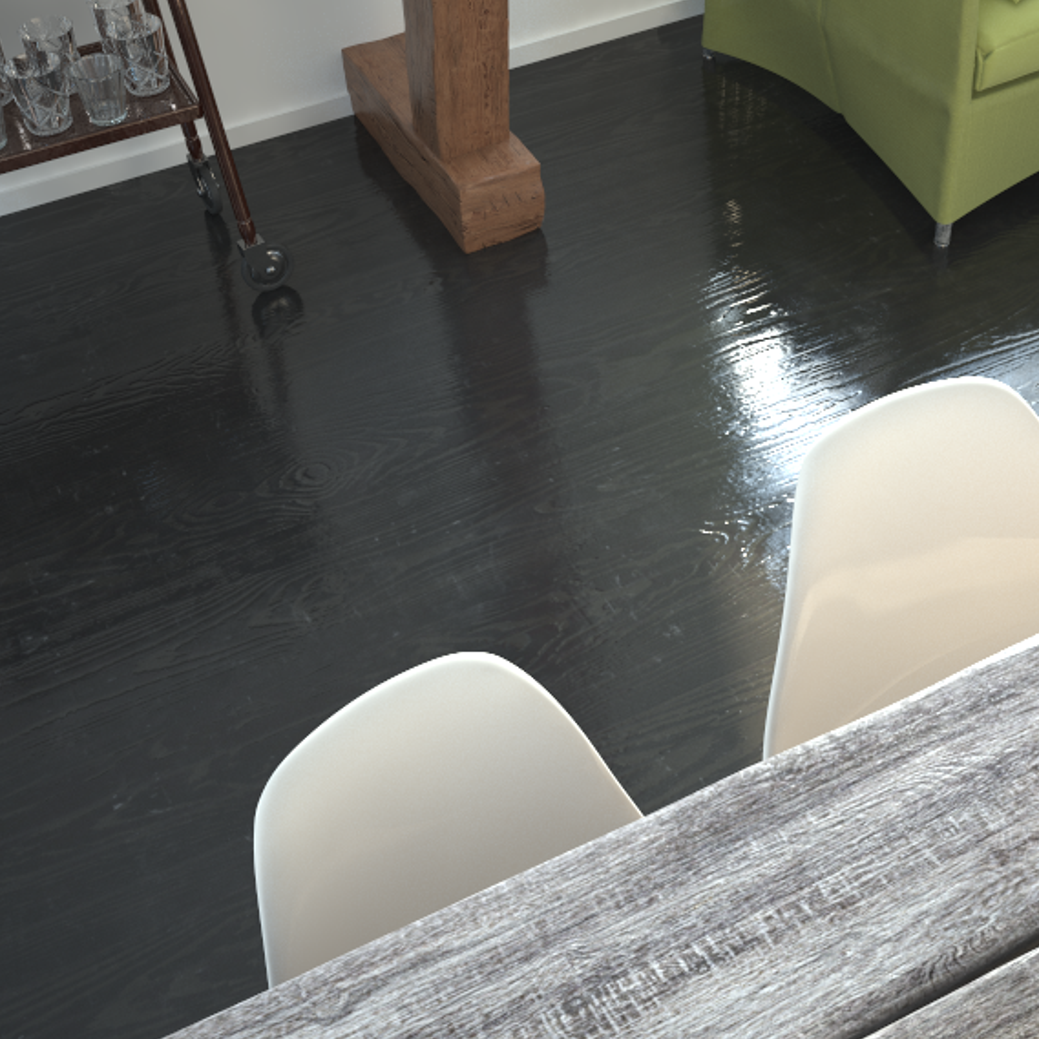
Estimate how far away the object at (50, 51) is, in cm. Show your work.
Endpoints: (65, 17), (65, 79)
Physical span: about 10.8 cm
Span in the image = 79 - 17 = 62 px
Focal length: about 1620 px
Distance = focal length * physical span / span in the image = 1620 * 10.8 / 62 = 282.2 cm
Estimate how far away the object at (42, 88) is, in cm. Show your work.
Endpoints: (27, 54), (59, 133)
Physical span: about 14.4 cm
Span in the image = sqrt((59 - 27)^2 + (133 - 54)^2) = 85 px
Distance = focal length * physical span / span in the image = 1620 * 14.4 / 85 = 274.4 cm
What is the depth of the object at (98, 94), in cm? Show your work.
Endpoints: (93, 53), (107, 126)
Physical span: about 12.6 cm
Span in the image = sqrt((107 - 93)^2 + (126 - 53)^2) = 74 px
Distance = focal length * physical span / span in the image = 1620 * 12.6 / 74 = 275.8 cm
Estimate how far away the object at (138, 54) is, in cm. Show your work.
Endpoints: (132, 15), (146, 96)
Physical span: about 14.3 cm
Span in the image = sqrt((146 - 132)^2 + (96 - 15)^2) = 82 px
Distance = focal length * physical span / span in the image = 1620 * 14.3 / 82 = 282.5 cm
